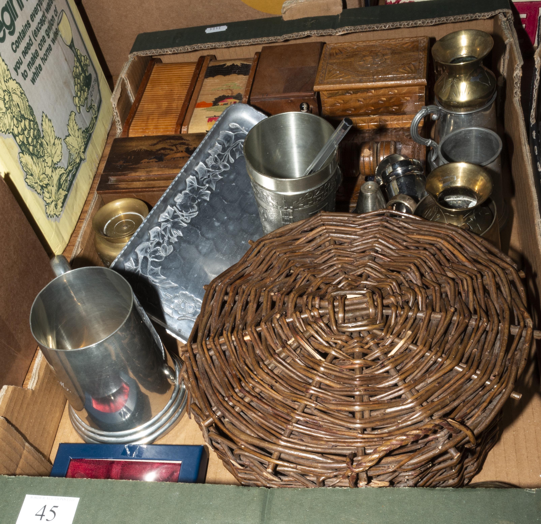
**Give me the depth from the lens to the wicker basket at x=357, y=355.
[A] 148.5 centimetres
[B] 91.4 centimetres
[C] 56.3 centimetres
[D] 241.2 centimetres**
[C]

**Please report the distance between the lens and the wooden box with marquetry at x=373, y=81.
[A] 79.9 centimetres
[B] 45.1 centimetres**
[A]

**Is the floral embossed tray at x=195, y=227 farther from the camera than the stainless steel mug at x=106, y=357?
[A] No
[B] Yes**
[B]

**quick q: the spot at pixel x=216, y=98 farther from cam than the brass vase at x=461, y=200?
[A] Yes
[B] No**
[A]

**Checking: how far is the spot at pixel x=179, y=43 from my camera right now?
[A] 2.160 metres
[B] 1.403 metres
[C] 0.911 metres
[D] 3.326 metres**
[C]

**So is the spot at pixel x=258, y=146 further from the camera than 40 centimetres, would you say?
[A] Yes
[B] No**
[A]

